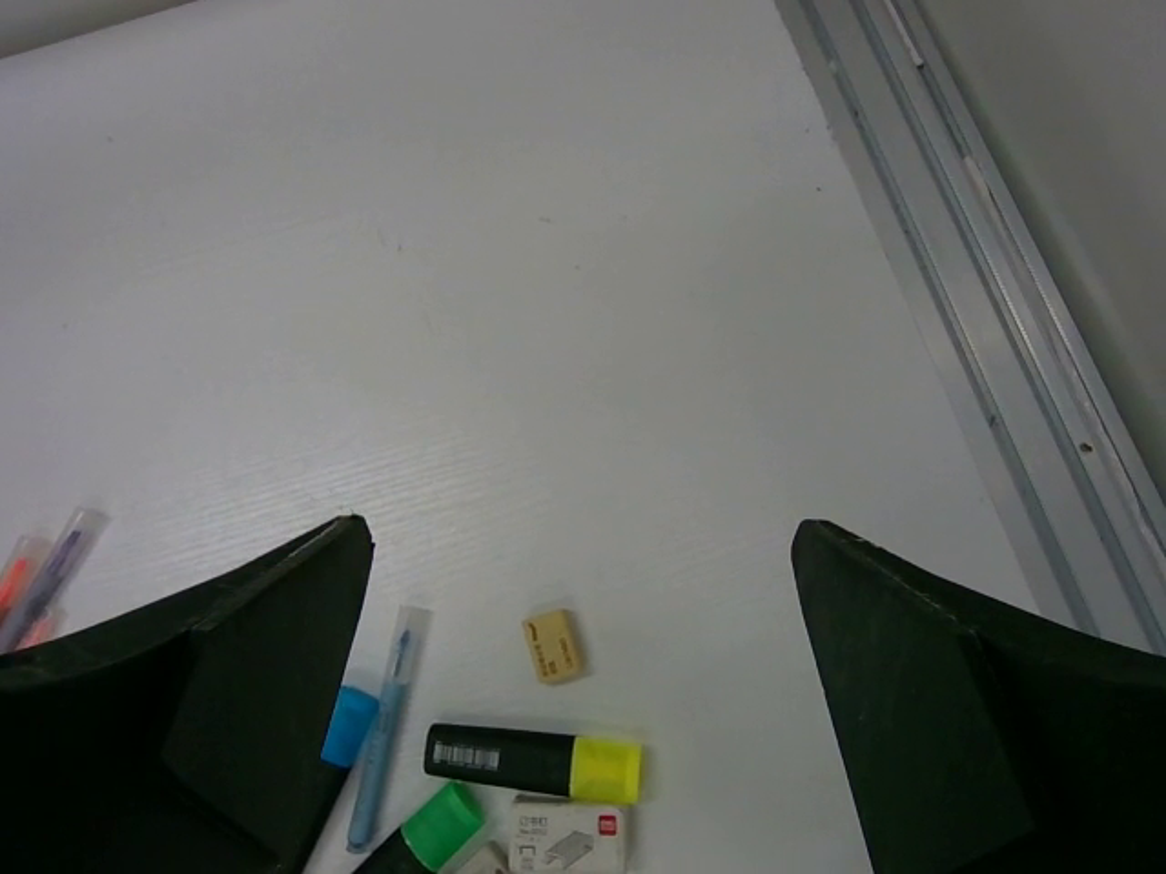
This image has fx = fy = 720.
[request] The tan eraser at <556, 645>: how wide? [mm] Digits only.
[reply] 26
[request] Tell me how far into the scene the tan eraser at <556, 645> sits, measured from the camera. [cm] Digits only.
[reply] 35.3
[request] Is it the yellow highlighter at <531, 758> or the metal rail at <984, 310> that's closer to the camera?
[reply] yellow highlighter
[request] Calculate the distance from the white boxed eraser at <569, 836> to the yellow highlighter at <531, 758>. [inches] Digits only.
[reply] 1.5
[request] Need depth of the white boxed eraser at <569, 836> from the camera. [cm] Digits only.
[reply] 32.8
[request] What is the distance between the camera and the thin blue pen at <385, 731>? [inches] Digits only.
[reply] 13.9
